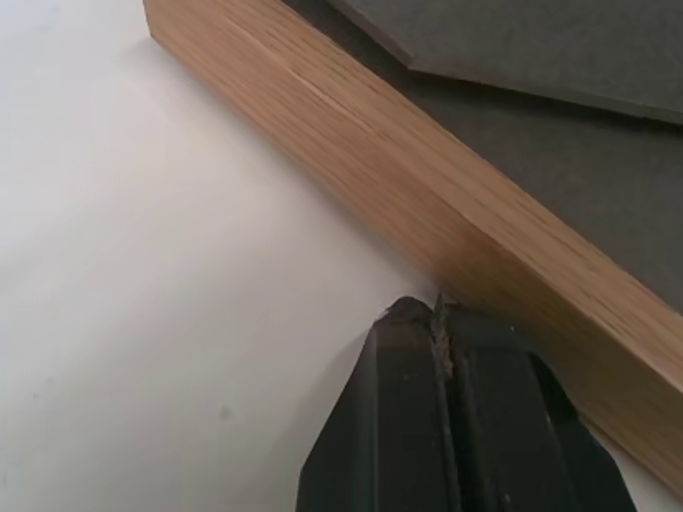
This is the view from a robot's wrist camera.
Prompt: What's the depth to the spot at pixel (204,252)? [m] A rough figure will do.
Response: 0.11

Prompt: How far is it from the spot at pixel (571,95) over to the spot at pixel (310,378)? [m] A rough figure will do.
Response: 0.06

Prompt: I want to know how far the spot at pixel (29,342) is from the camera. [m] A rough figure will do.
Response: 0.10

